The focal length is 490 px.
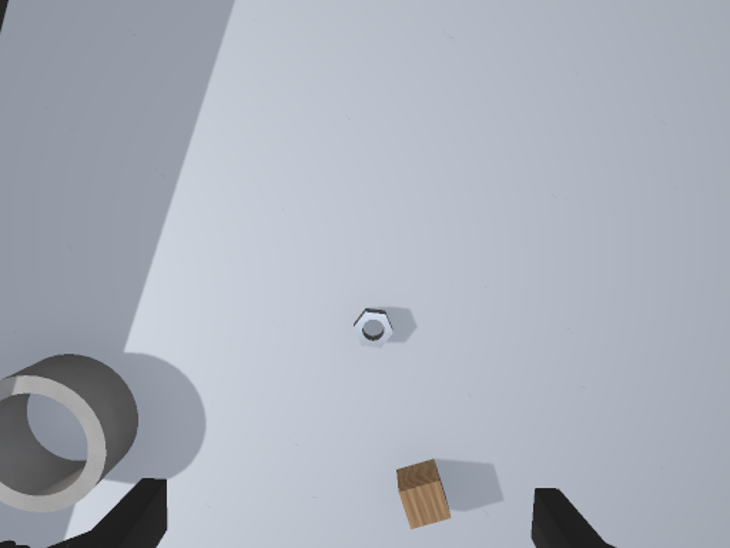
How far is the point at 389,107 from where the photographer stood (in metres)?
0.35

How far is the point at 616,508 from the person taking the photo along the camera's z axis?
39.5cm

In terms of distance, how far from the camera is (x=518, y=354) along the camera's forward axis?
37.8 cm

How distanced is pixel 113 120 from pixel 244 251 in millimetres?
132

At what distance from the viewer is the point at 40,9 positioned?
0.34 m

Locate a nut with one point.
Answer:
[372, 338]

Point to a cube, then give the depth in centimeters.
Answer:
(422,494), 36.1 centimeters

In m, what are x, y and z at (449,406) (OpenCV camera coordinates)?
(0.066, 0.103, 0.384)

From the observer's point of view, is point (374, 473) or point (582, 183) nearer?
point (582, 183)

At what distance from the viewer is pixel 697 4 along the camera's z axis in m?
0.34

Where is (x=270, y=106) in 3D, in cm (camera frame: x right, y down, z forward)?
(-6.8, -12.0, 35.3)

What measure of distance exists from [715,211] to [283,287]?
32.3 cm

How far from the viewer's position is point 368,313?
0.36 metres

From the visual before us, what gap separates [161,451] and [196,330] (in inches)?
4.12

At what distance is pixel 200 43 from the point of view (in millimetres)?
347

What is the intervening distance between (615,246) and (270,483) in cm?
32.4

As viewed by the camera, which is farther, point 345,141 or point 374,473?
point 374,473

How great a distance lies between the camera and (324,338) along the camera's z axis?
0.38 meters
